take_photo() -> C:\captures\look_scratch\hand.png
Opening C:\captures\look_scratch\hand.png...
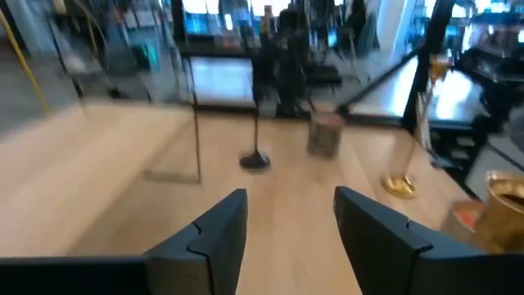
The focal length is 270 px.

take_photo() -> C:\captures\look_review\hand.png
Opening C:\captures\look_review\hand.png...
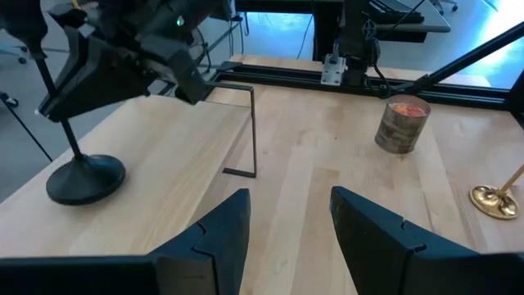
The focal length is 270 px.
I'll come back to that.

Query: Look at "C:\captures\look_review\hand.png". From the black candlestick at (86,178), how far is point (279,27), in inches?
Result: That's roughly 124.1 in.
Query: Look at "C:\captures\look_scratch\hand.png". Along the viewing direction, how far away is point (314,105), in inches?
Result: 33.9 in or so.
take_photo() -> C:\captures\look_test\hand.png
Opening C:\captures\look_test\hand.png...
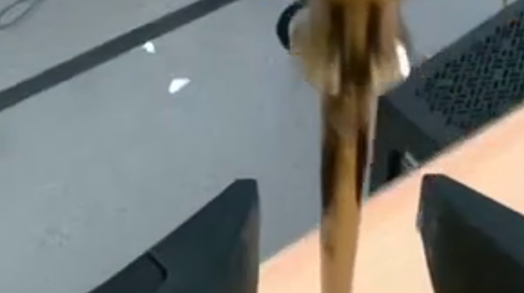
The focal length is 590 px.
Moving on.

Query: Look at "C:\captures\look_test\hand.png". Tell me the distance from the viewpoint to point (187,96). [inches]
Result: Approximately 60.3 in.
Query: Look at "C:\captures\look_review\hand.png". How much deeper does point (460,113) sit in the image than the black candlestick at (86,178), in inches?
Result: Close to 13.9 in.
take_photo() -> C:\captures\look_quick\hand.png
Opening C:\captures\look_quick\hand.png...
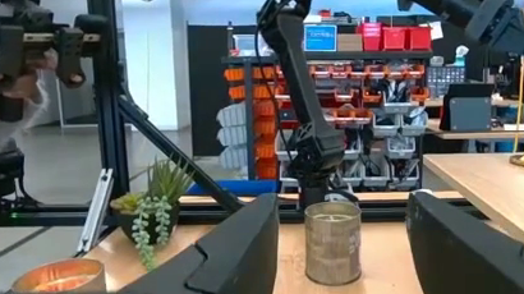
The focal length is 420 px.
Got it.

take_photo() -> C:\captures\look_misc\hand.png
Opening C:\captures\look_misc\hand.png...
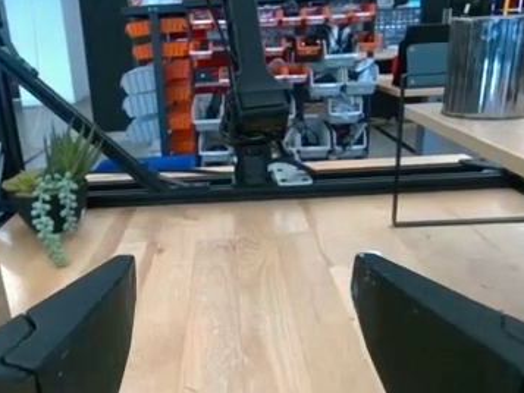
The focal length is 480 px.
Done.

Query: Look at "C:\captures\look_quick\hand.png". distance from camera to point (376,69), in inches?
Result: It's 91.8 in away.
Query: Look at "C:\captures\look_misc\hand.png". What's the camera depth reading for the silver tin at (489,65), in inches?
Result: 17.9 in or so.
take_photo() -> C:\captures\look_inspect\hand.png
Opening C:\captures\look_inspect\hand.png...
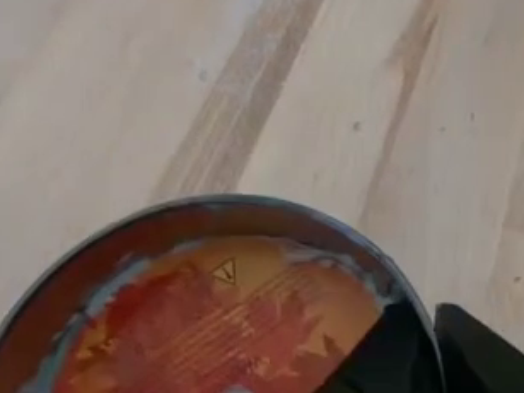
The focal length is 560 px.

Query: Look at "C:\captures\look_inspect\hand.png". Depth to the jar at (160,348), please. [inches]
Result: Approximately 4.8 in.
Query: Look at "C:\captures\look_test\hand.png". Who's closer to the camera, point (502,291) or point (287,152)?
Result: Point (502,291) is closest.
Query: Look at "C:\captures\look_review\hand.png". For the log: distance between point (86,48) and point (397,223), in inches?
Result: 10.3 in
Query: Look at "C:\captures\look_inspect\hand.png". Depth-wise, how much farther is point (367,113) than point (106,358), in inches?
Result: The gap is 3.3 in.
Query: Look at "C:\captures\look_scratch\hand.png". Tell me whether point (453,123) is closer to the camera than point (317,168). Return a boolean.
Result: False
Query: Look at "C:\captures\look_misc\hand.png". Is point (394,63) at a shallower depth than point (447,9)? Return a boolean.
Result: True
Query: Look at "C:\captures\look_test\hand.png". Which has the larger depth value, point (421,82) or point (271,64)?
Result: Probably point (271,64).
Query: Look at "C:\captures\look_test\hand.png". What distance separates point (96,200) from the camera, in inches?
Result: 55.0 in, roughly.
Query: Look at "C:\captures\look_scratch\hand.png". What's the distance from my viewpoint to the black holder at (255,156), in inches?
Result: 23.1 in.
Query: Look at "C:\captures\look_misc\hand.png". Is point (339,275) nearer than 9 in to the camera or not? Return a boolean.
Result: False
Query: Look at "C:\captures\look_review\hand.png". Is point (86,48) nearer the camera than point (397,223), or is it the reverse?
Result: I'd say point (397,223).
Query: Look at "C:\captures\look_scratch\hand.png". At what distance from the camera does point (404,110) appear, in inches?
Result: 30.7 in from the camera.
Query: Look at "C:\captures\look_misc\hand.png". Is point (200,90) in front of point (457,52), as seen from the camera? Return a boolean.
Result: False
